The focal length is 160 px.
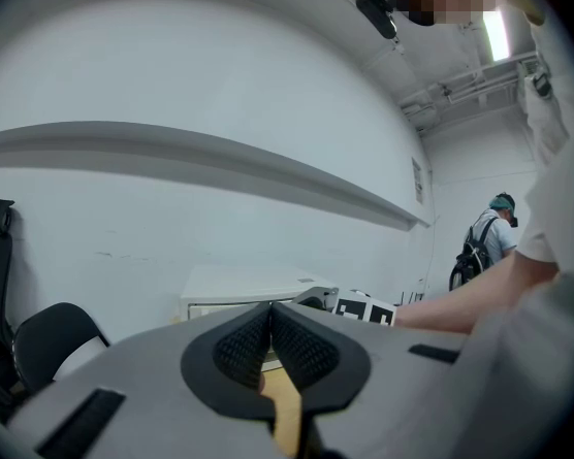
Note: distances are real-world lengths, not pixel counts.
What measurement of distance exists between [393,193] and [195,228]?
152.3cm

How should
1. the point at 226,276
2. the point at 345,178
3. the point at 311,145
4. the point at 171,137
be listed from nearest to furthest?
the point at 226,276, the point at 171,137, the point at 311,145, the point at 345,178

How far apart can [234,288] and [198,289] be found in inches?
3.41

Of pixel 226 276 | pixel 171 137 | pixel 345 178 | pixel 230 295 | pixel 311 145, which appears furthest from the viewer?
pixel 345 178

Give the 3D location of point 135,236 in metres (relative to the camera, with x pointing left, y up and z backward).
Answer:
(0.622, -0.035, -0.476)

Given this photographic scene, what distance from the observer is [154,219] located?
518mm

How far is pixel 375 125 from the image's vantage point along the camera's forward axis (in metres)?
1.173

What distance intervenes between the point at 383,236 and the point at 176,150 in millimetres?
1737

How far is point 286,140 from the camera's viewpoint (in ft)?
2.174

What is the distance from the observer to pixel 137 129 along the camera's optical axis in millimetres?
376

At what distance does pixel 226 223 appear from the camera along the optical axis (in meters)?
0.683

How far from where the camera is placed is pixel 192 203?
60.4 centimetres

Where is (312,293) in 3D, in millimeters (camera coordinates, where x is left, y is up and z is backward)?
(-52, -128, -301)

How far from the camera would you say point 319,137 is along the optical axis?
2.546 feet

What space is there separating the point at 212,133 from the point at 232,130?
85 mm

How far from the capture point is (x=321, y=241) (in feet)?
3.219

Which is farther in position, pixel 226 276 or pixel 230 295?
pixel 226 276

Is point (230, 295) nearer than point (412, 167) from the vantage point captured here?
Yes

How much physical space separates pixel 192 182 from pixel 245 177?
253mm

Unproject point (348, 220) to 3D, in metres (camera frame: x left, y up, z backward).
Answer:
(-0.453, 0.067, -1.122)

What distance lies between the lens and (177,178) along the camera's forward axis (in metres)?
0.566

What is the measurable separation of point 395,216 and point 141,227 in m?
2.134

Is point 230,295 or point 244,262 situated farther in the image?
point 244,262
